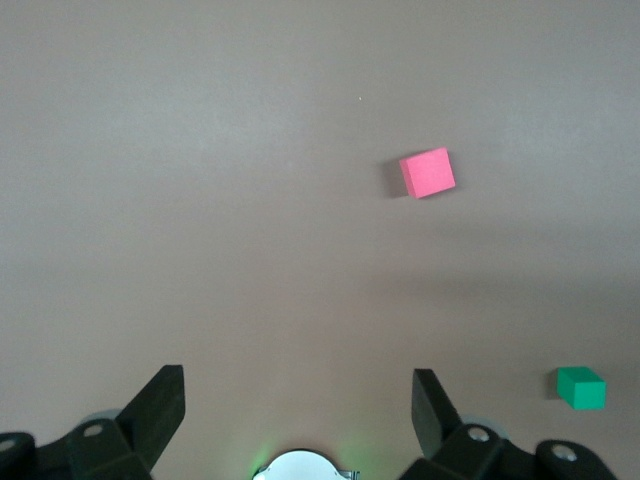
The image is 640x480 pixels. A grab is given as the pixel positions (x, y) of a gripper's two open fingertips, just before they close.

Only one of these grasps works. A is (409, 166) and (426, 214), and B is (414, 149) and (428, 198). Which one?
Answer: B

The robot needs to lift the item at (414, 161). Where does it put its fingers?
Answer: [[399, 181], [451, 164]]

